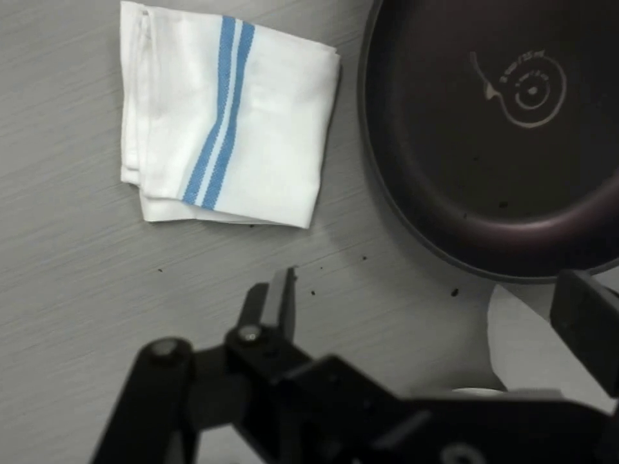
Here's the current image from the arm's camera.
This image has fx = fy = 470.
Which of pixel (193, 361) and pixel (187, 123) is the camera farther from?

Pixel (187, 123) is further.

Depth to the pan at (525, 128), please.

The pan at (525, 128) sits about 38.9 cm away.

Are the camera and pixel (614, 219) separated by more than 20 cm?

Yes.

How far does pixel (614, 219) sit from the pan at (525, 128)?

About 11.2 cm apart.

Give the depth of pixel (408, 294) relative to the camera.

43.6 cm.

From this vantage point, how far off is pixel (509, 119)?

It's about 38.7 cm away.

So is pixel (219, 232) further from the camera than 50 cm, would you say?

No.

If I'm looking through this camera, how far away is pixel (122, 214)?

Roughly 41.2 cm from the viewpoint.

